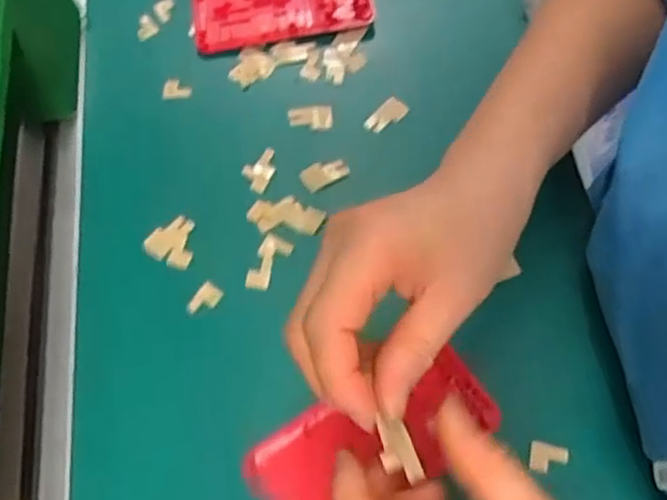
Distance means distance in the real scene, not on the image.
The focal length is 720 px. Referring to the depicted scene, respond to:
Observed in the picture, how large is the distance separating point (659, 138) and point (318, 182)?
20.2 centimetres

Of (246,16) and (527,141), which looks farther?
(246,16)

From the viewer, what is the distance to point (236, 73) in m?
0.464

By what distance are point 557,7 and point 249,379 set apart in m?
0.430

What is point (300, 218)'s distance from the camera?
0.425 m

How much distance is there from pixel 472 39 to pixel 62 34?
1.678 ft

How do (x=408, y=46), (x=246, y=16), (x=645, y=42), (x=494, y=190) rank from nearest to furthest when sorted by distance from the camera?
(x=494, y=190) → (x=645, y=42) → (x=246, y=16) → (x=408, y=46)

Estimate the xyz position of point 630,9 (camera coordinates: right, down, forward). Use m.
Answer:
(0.146, -0.118, 0.343)

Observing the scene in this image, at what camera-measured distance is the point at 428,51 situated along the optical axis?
82.0 cm

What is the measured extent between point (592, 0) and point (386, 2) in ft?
1.514

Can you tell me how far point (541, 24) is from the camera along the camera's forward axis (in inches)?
14.13

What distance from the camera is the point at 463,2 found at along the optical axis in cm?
80.5

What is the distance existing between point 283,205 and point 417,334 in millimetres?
176

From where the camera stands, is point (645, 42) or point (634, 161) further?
point (645, 42)

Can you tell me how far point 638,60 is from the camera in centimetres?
35.4

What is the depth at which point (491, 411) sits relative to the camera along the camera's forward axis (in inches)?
14.47

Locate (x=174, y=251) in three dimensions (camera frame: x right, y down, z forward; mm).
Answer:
(-93, 0, 423)

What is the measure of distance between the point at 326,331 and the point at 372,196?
19.8 cm

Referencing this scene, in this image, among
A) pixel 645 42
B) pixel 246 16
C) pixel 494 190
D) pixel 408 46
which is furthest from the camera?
pixel 408 46

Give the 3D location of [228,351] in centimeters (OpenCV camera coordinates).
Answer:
(-9.2, 8.7, 64.0)

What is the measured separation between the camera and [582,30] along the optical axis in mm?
345

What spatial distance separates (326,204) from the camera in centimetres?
43.0
